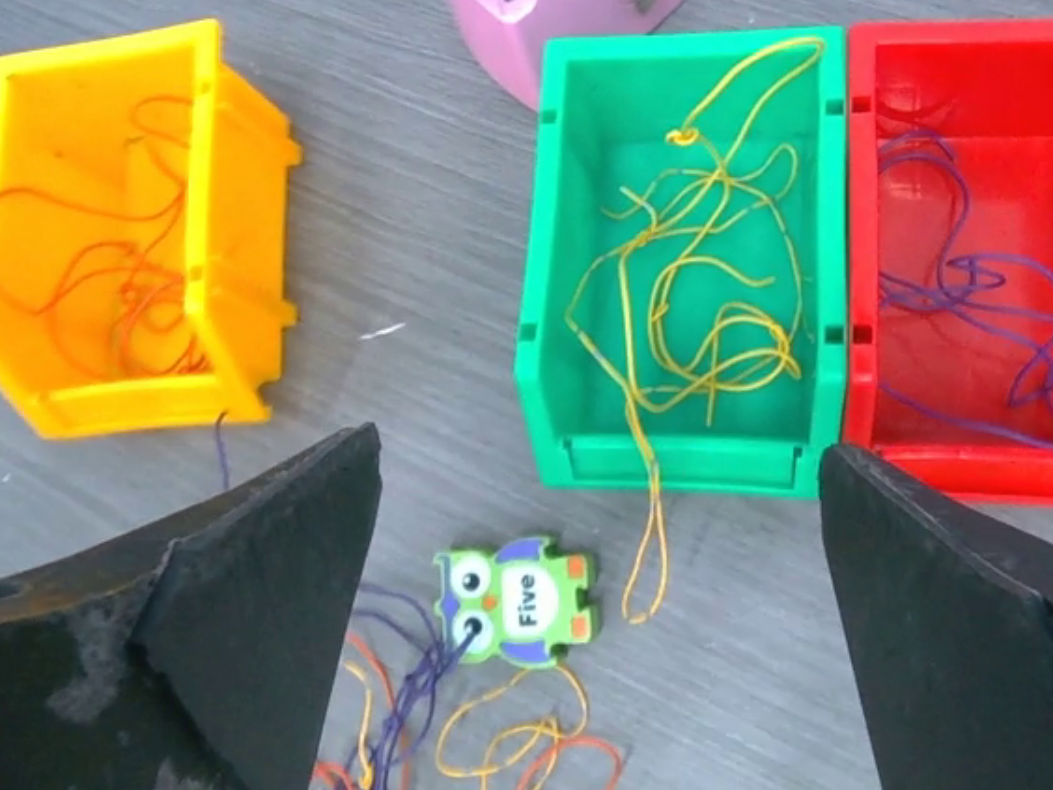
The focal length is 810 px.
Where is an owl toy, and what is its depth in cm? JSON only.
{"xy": [516, 606], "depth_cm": 34.7}
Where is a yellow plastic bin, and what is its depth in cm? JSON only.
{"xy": [126, 152], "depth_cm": 44.4}
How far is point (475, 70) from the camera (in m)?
0.426
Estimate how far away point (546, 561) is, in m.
0.349
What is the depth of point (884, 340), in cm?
35.9
